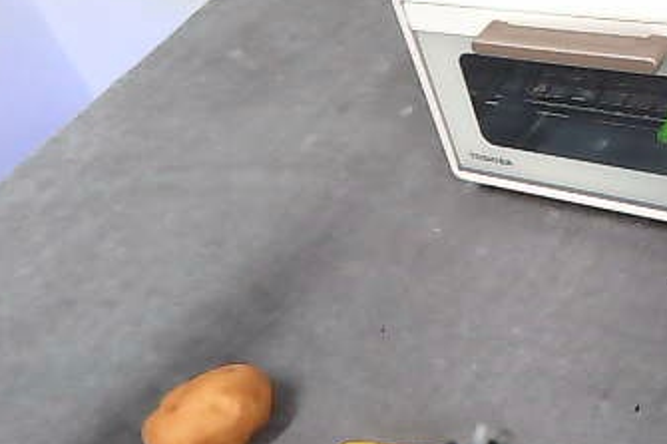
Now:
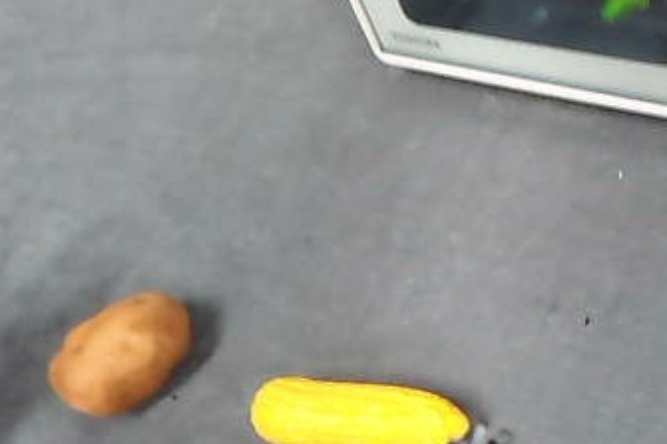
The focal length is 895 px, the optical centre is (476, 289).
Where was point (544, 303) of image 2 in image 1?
[597, 391]
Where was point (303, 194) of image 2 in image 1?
[380, 289]
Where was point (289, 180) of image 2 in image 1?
[368, 277]
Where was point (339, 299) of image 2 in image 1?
[408, 381]
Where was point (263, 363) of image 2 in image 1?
[336, 435]
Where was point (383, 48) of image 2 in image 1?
[461, 166]
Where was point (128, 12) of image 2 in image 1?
[235, 134]
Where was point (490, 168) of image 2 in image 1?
[551, 272]
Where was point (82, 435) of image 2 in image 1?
out of view
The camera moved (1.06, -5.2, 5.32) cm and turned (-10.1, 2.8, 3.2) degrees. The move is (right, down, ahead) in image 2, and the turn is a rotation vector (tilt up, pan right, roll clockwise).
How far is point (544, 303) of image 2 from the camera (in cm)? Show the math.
Same point in image 1: (597, 391)
Lens distortion: small
Corrected for the turn = (597, 391) rotated by (10.1, -2.8, -3.2) degrees = (553, 227)
Disparity in y = 227 - 303 = -76 px
Pixels from centre = 227 - 289 = -62 px
Depth = (focal length · move down - pixels from centre · move ahead) / disparity = (895 · (-5.2) - (-62) · 5.32) / (-76) = (-4654 - (-329.84)) / (-76) = -4324.16 / (-76) = 56.9 cm
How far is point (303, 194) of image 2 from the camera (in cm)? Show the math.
Same point in image 1: (380, 289)
Lens distortion: small
Corrected for the turn = (380, 289) rotated by (10.1, -2.8, -3.2) degrees = (329, 136)
Disparity in y = 136 - 194 = -58 px
Pixels from centre = 136 - 289 = -153 px
Depth = (focal length · move down - pixels from centre · move ahead) / disparity = (895 · (-5.2) - (-153) · 5.32) / (-58) = (-4654 - (-813.96)) / (-58) = -3840.04 / (-58) = 66.2 cm
